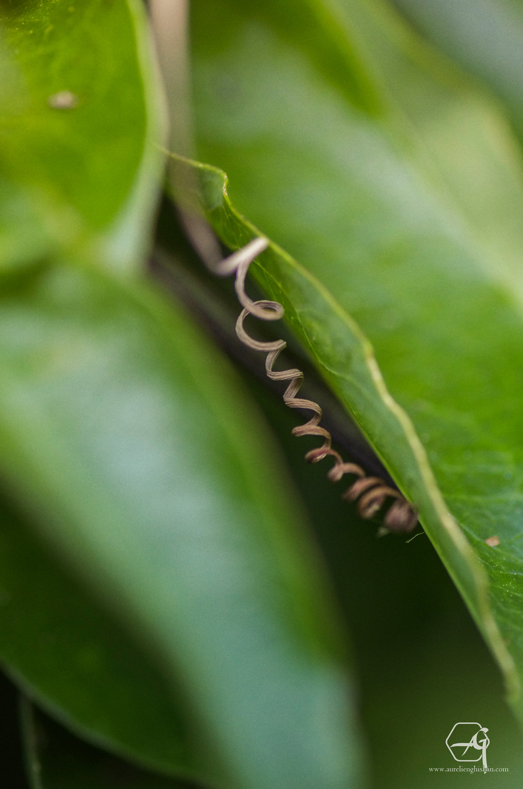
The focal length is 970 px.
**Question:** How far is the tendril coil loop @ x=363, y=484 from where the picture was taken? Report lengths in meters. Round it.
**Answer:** Close to 0.10 m.

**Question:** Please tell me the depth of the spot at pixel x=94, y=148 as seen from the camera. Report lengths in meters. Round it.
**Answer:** I'd say 0.08 m.

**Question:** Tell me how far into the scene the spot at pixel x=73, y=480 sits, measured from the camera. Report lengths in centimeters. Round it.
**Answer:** 8 cm, roughly.

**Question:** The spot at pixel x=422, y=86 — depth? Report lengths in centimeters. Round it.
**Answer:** 14 cm, roughly.

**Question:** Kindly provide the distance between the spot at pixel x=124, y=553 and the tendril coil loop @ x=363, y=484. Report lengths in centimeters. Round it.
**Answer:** roughly 3 cm

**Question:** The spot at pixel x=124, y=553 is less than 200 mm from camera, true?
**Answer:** Yes

